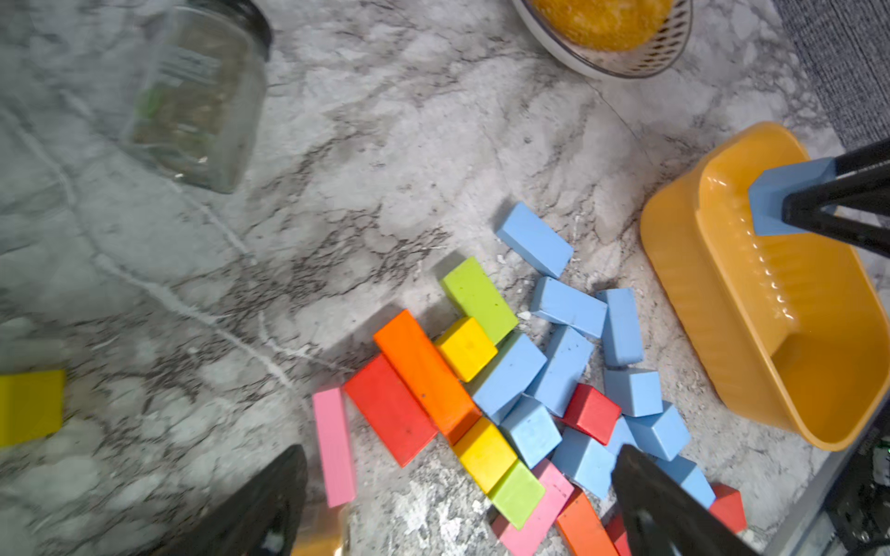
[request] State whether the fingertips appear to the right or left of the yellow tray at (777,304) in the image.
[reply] left
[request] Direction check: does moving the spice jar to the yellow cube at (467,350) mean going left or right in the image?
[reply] right
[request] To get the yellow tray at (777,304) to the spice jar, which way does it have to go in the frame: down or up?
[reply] up
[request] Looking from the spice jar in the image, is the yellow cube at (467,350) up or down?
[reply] down
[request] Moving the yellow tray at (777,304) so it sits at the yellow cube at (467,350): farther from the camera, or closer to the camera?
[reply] closer
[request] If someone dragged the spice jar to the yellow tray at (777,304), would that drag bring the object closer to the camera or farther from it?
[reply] farther
